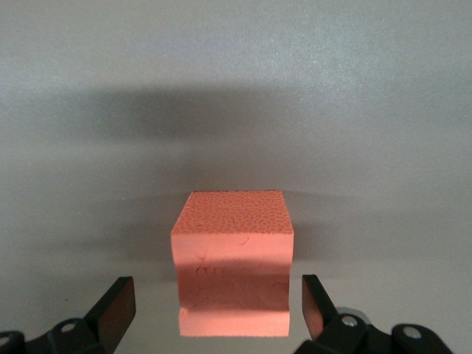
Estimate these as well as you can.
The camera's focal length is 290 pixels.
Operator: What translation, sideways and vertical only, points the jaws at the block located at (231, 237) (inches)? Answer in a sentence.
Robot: Move 0.3 in to the right and 1.3 in up.
